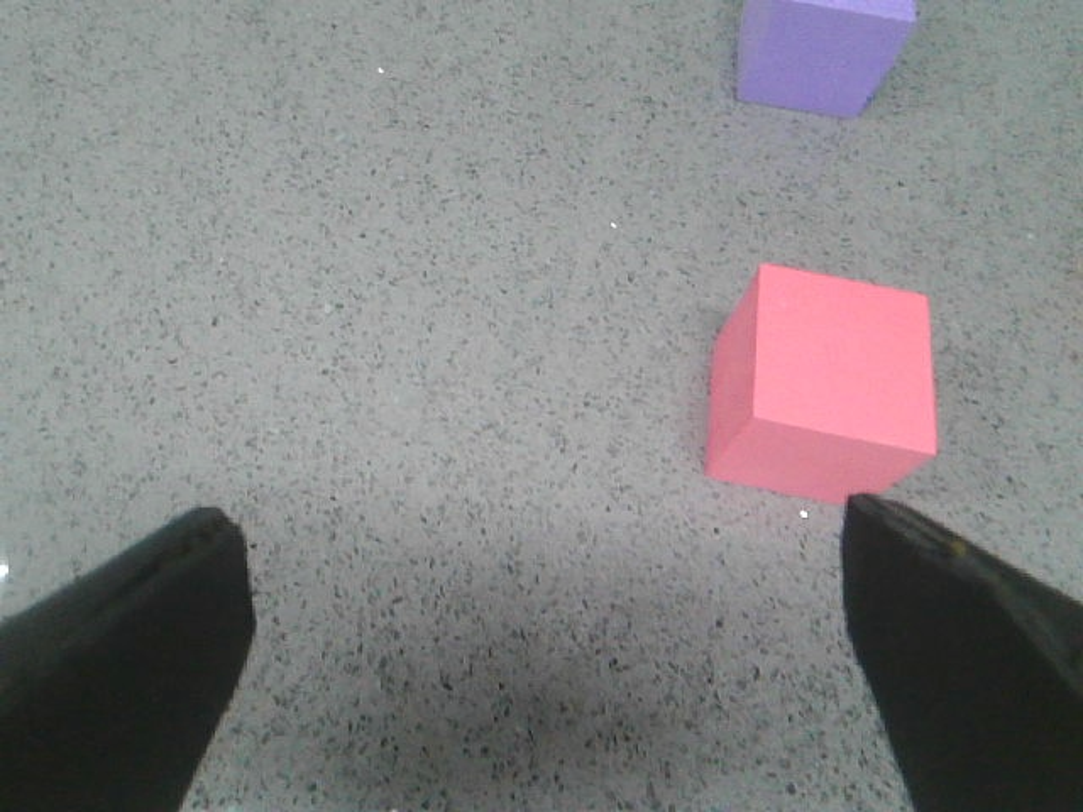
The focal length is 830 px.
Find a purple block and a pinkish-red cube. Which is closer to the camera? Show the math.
Purple block: at (814, 54), depth: about 38.1 cm
Pinkish-red cube: at (821, 376), depth: about 27.5 cm
Depths: 27.5 < 38.1
Answer: pinkish-red cube
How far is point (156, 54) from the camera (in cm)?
38.7
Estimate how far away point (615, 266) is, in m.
0.359
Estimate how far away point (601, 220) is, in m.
0.369
